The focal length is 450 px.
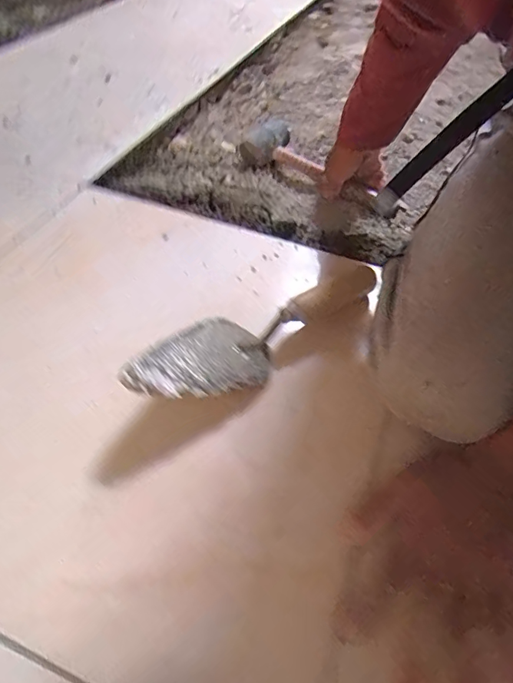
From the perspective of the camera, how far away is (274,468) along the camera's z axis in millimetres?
404

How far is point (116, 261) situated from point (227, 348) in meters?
0.231

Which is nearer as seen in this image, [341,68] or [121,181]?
[121,181]

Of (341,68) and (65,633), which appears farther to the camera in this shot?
(341,68)

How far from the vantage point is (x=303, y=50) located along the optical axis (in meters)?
1.267

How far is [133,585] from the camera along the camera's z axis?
13.26 inches

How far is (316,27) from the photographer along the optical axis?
4.526 feet

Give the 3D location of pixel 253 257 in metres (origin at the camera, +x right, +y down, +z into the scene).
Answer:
(-0.004, -0.109, 0.585)

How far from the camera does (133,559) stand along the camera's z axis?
0.349 m

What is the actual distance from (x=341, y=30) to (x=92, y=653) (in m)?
1.665

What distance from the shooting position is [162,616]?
323 mm

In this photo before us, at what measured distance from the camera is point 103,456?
40.1 centimetres

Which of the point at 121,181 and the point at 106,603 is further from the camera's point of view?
the point at 121,181

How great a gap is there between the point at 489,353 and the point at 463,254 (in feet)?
0.282

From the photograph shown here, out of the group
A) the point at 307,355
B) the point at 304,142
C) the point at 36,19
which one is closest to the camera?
the point at 307,355

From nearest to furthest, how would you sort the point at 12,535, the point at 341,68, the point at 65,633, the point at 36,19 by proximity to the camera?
the point at 65,633 → the point at 12,535 → the point at 341,68 → the point at 36,19

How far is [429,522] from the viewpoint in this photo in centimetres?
35.3

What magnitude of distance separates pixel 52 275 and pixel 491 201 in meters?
0.495

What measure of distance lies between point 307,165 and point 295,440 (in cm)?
59.4

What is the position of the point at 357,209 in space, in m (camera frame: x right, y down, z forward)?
(0.168, -0.219, 0.754)

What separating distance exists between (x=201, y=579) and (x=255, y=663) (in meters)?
0.065

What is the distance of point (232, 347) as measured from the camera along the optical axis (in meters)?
0.456

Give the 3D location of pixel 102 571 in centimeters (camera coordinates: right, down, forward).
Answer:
(-11.6, 17.3, 34.1)
